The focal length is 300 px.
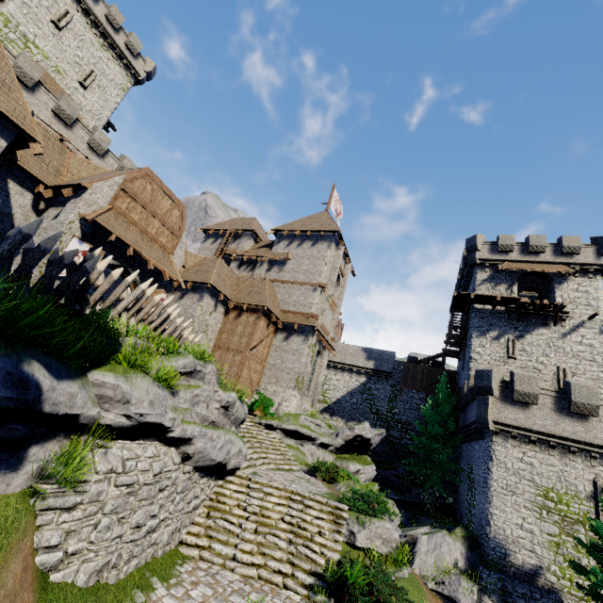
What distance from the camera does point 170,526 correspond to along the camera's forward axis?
8562 millimetres

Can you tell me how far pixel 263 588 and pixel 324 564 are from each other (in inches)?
82.6

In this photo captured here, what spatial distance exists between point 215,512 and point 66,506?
6.14 meters

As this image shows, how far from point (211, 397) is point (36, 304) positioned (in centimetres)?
654

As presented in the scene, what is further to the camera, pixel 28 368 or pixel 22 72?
pixel 22 72

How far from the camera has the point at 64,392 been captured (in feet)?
16.6

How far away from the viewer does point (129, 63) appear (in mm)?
34094

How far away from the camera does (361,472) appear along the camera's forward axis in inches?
877

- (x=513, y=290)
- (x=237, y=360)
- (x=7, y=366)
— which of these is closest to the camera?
(x=7, y=366)

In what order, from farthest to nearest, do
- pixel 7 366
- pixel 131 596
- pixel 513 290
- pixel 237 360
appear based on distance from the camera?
pixel 513 290 → pixel 237 360 → pixel 131 596 → pixel 7 366

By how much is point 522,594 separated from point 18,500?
23.6 meters

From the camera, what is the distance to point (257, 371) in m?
22.9

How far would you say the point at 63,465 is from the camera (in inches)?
213

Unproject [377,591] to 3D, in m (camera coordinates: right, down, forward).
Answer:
(2.25, 8.59, 8.94)

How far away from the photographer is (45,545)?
210 inches

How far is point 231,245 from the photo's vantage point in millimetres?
30938

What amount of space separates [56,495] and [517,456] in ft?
77.4

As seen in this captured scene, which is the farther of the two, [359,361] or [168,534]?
[359,361]

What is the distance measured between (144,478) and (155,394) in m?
1.95

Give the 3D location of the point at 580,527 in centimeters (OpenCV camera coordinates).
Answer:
(1571, 1269, 1695)

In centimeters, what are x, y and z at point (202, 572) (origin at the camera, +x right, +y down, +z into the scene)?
(-278, 757, 843)

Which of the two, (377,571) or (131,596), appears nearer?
(131,596)

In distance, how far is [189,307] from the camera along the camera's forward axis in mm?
20984
